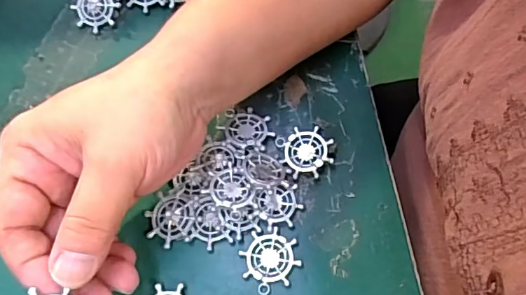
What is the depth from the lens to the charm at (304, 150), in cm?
28.8
